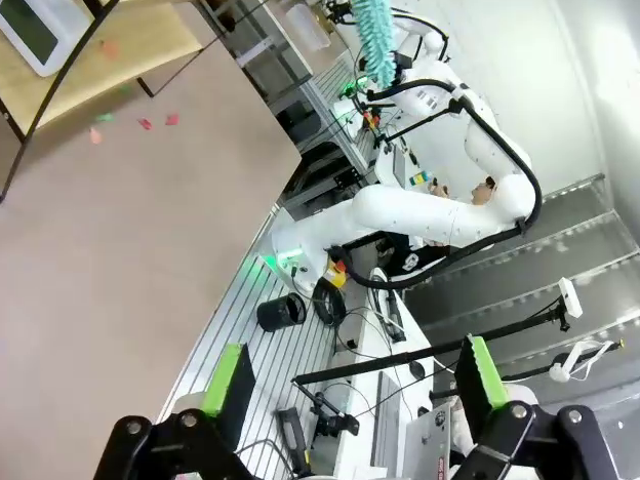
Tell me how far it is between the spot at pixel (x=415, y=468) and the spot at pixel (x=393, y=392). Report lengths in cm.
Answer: 26.7
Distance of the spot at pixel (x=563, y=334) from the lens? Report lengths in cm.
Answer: 240.7
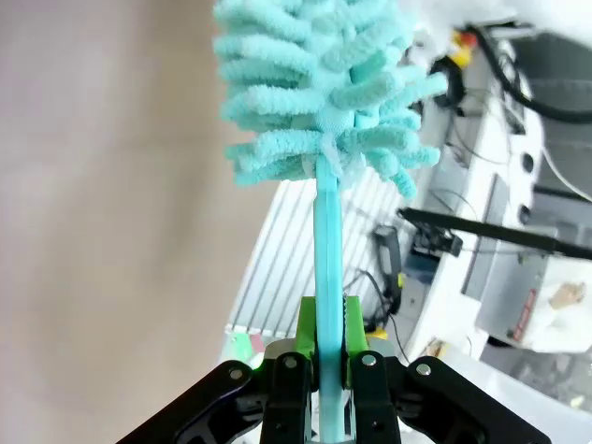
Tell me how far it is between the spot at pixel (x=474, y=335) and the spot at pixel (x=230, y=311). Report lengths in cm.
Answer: 86.6
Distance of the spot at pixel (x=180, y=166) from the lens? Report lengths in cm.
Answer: 30.0
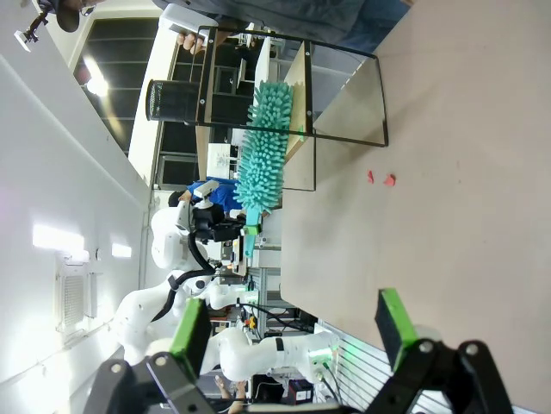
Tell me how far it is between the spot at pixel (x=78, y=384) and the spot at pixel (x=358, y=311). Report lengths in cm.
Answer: 324.3
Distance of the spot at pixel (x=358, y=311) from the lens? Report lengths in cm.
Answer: 60.6
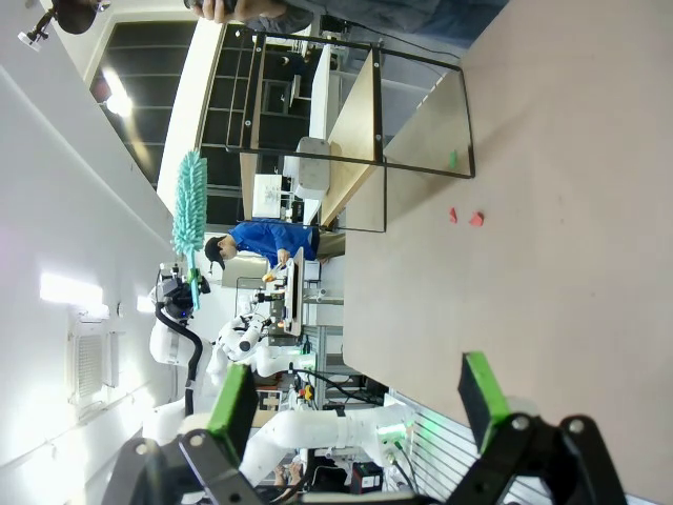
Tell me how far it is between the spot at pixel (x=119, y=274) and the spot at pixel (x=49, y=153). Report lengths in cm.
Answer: 156.9
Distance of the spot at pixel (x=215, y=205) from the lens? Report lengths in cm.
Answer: 492.1
